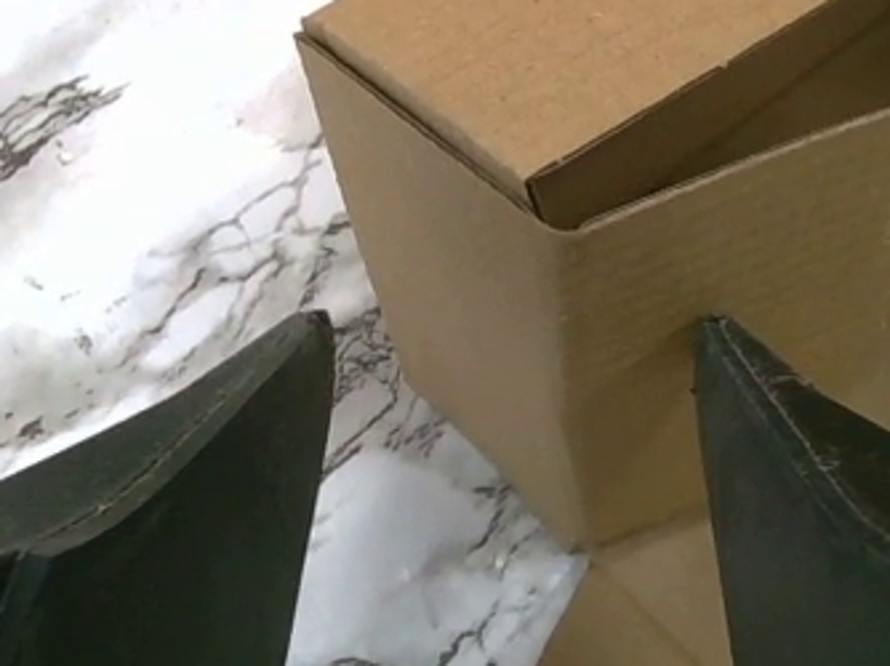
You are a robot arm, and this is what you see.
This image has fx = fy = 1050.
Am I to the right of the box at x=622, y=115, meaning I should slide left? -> no
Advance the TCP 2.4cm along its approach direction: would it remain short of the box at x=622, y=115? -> no
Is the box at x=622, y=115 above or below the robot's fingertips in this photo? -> above
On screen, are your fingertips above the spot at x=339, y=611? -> yes
